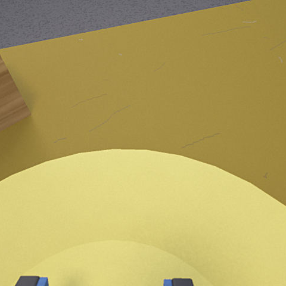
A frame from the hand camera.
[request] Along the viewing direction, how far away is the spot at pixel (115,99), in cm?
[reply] The z-distance from the camera to the spot at pixel (115,99) is 19.5 centimeters.
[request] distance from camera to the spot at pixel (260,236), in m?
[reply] From the lens, the spot at pixel (260,236) is about 0.117 meters away.
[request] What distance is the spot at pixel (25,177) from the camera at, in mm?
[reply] The camera is separated from the spot at pixel (25,177) by 141 millimeters.
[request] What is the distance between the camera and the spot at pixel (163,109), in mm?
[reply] The spot at pixel (163,109) sits 186 millimeters from the camera.
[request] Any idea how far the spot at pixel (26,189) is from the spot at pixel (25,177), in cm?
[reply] The distance separating the spot at pixel (26,189) and the spot at pixel (25,177) is roughly 0.6 centimeters.
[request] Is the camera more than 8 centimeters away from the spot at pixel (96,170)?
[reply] yes
